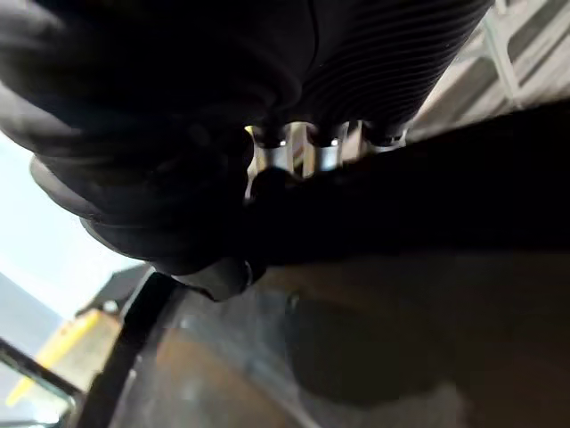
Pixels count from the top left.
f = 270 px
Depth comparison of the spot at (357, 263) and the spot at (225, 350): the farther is the spot at (225, 350).
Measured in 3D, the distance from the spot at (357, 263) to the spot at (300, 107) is fifty-eight millimetres.
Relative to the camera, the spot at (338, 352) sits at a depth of eighty-five millimetres.
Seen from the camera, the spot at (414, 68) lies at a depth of seventy-eight millimetres.
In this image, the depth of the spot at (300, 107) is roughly ninety-three millimetres.
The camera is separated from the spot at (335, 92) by eighty-six millimetres.
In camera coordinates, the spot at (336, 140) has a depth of one hundred twenty-three millimetres.
